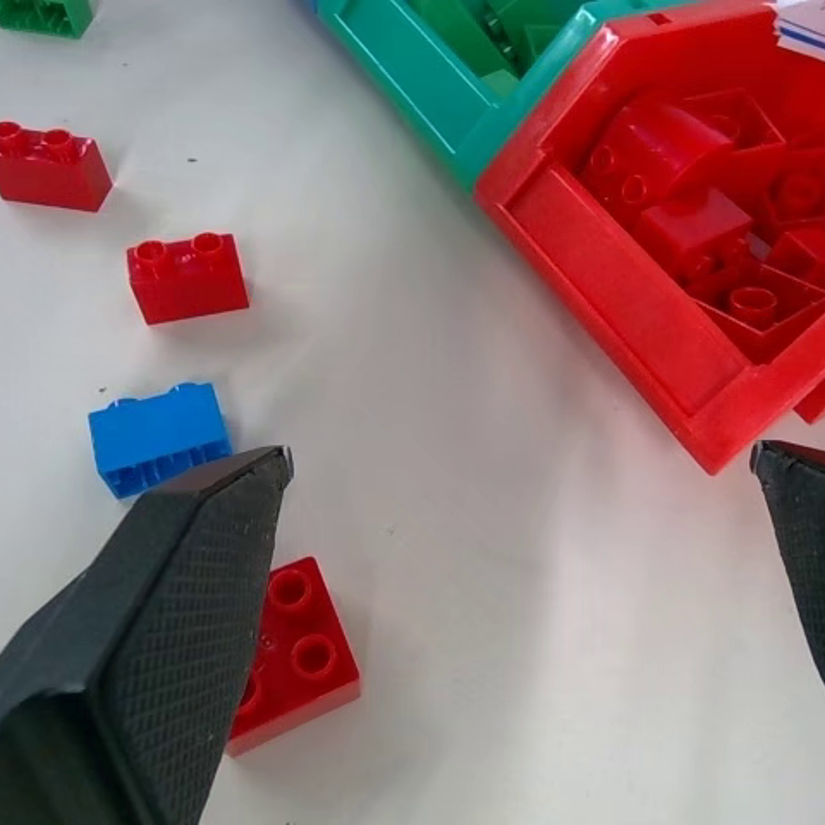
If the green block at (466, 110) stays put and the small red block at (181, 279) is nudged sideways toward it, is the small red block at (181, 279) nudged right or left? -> right
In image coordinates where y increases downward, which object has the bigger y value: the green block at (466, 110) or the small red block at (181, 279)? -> the small red block
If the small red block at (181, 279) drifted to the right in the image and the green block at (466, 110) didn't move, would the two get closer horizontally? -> yes
